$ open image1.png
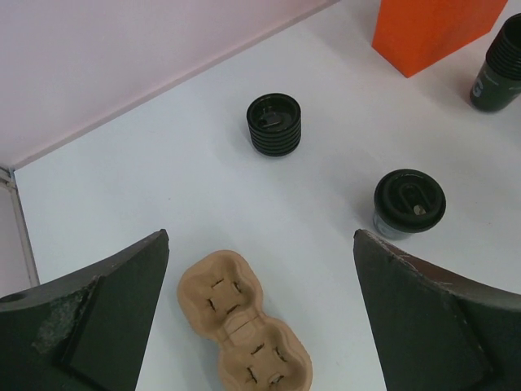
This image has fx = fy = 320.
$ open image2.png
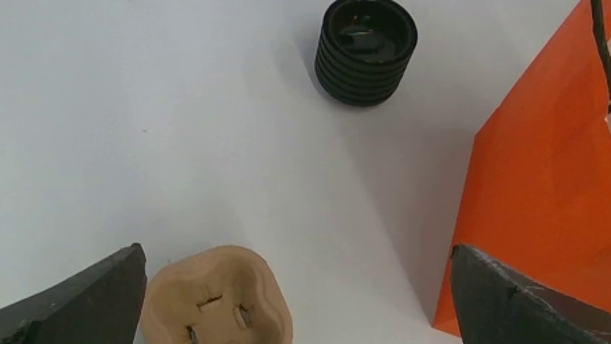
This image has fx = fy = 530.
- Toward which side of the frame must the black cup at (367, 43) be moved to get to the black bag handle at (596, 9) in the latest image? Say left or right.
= right
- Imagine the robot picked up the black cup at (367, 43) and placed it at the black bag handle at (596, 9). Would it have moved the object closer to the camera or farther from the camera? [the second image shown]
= closer
